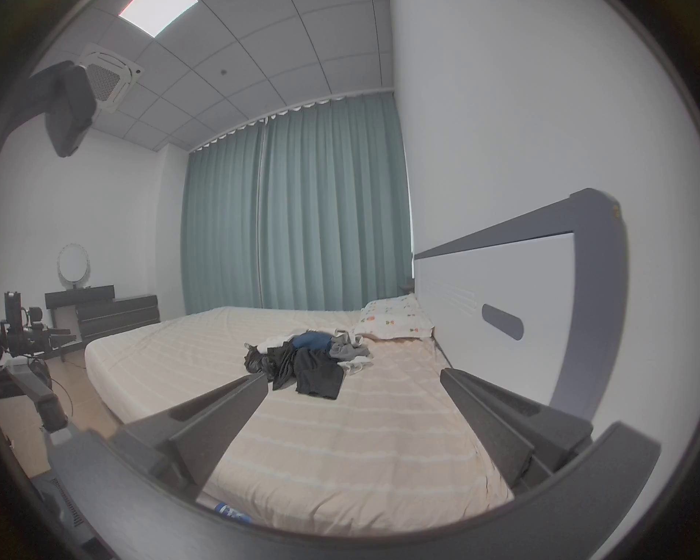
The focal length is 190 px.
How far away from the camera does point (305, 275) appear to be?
202.7cm

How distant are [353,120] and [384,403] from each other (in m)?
2.529

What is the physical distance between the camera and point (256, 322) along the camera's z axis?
129.9cm

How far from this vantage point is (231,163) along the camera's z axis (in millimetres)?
2102

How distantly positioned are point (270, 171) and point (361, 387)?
95.21 inches

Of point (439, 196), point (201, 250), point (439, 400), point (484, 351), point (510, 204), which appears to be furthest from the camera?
point (201, 250)

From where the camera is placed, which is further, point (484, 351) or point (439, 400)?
point (439, 400)

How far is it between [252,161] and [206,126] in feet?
3.580

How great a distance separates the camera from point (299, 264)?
6.653ft

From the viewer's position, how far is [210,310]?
65.34 inches

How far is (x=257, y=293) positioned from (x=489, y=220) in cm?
231.5

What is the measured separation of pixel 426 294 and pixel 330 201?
1.412 m

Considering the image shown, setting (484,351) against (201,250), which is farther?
(201,250)

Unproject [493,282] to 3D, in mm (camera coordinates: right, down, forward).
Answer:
(305, 6, 346)

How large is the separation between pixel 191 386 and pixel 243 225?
2.081 metres

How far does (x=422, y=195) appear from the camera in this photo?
1.103 m

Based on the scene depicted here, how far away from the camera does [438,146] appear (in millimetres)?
659

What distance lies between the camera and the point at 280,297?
6.927 ft

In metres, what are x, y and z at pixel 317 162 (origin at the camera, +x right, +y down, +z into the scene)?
(-0.356, -1.301, 1.897)

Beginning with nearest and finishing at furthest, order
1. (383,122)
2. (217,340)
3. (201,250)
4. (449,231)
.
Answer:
(449,231) → (217,340) → (383,122) → (201,250)

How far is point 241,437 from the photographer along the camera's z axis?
1.086ft

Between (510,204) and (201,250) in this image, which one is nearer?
(510,204)

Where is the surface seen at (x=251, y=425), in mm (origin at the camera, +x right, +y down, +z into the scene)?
(-249, 369, 376)
